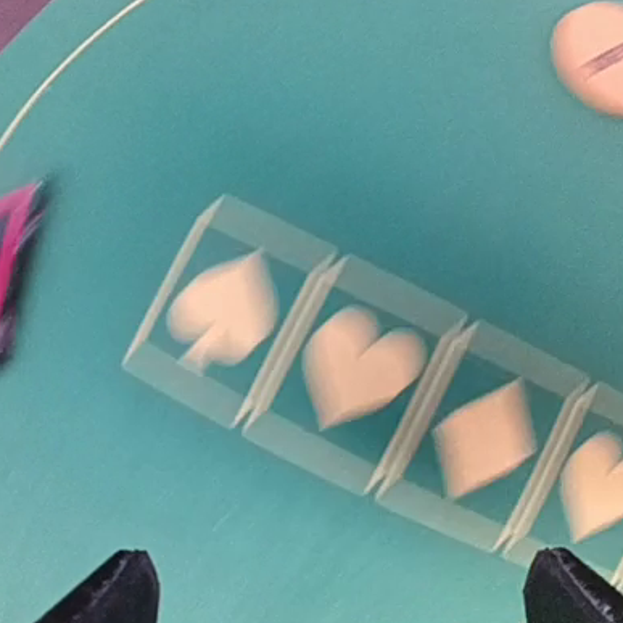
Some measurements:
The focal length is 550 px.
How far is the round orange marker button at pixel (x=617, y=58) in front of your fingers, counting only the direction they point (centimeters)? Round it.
14 cm or so.
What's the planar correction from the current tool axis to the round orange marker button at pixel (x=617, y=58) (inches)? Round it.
It's 4 in right and 4 in up in the gripper's frame.
